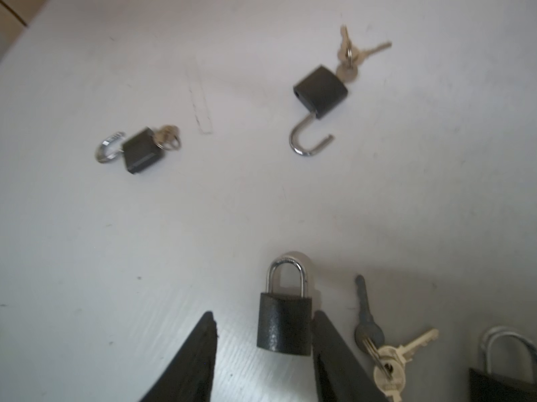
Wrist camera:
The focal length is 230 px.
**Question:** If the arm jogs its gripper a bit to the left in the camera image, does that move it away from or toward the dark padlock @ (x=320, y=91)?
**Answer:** Away from.

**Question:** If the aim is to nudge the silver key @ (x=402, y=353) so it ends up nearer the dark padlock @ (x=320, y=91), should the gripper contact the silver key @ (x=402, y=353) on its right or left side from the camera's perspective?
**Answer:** Right.

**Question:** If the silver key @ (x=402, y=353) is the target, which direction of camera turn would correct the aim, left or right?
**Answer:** Right.

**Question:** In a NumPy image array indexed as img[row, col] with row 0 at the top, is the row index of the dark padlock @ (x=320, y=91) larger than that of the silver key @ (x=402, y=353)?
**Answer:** No.

